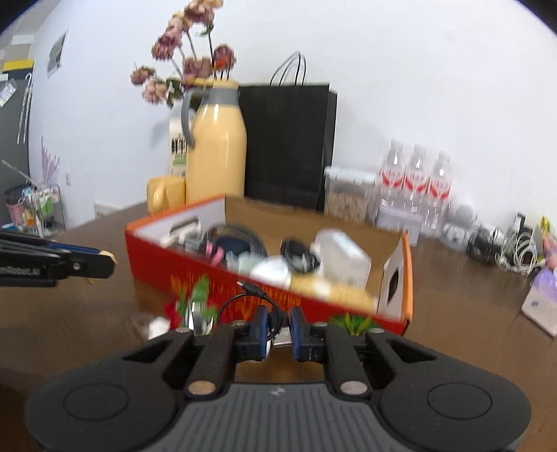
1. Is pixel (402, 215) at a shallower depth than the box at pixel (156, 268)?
nope
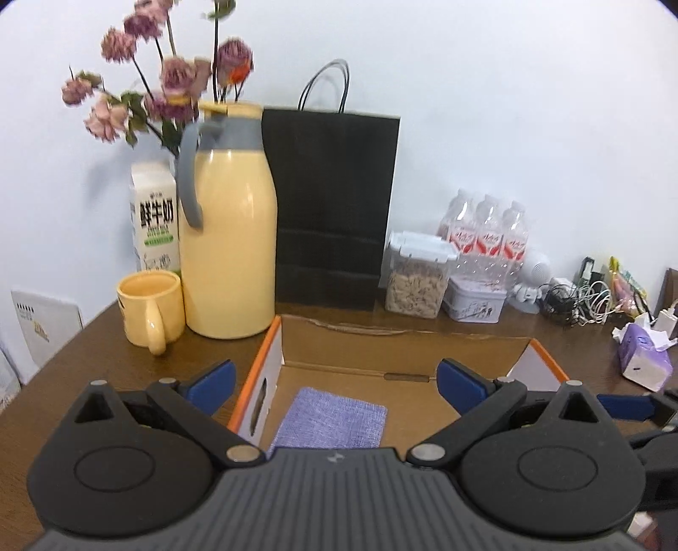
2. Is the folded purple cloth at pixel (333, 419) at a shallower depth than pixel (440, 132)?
yep
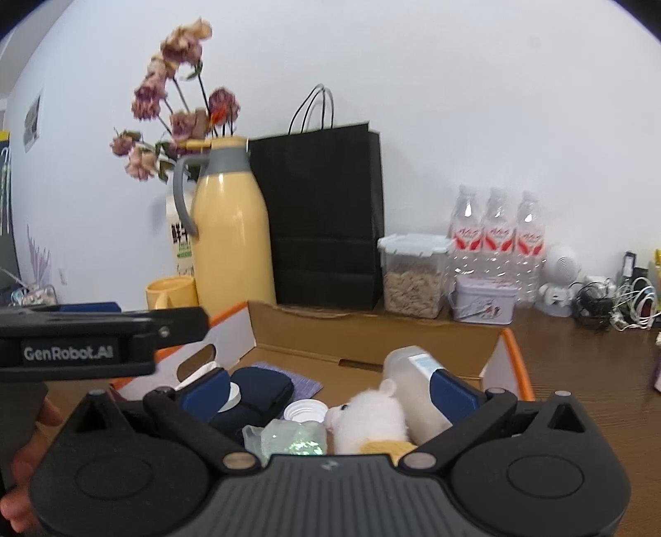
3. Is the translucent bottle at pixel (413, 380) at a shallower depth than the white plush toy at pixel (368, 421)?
nope
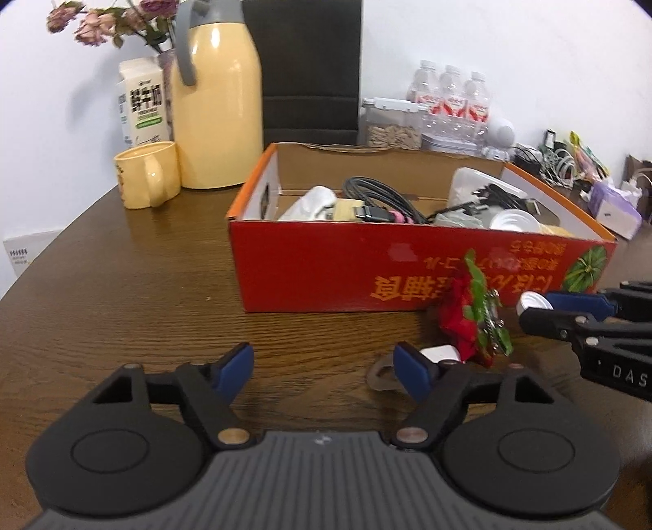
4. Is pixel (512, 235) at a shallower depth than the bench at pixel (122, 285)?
yep
